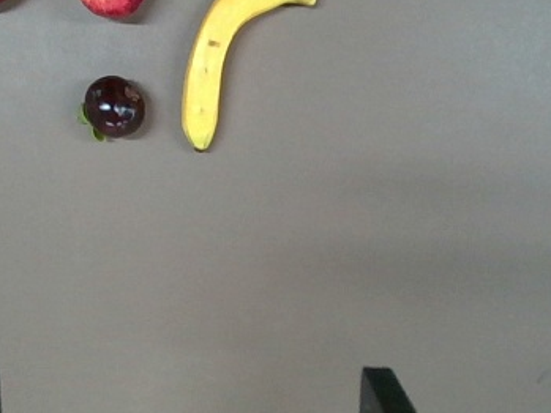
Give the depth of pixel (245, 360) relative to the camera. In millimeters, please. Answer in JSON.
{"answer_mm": 672}
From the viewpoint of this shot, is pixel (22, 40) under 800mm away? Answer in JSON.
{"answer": true}
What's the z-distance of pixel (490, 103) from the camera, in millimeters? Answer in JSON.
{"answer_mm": 636}
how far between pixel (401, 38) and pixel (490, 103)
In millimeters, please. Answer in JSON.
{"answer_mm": 112}
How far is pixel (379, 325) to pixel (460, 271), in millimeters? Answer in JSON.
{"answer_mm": 101}
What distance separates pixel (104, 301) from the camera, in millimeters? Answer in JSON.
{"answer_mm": 651}
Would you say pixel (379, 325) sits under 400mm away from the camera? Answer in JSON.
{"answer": false}
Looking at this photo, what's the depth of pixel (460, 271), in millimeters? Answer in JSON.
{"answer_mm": 667}
